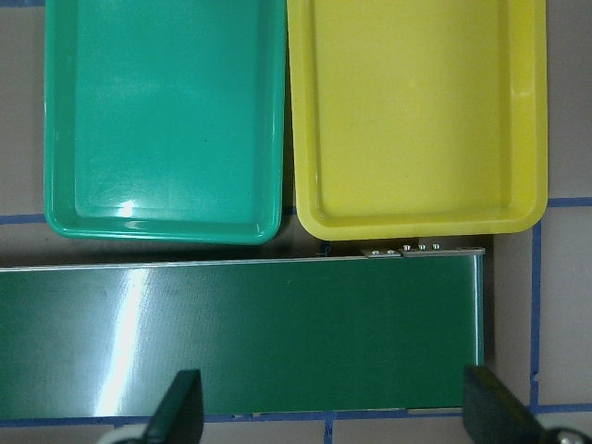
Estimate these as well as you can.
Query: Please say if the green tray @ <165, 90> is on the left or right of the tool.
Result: Left
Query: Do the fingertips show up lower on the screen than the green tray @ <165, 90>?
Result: Yes
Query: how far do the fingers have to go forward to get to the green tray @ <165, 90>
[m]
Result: 0.327 m
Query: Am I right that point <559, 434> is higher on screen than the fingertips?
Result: No
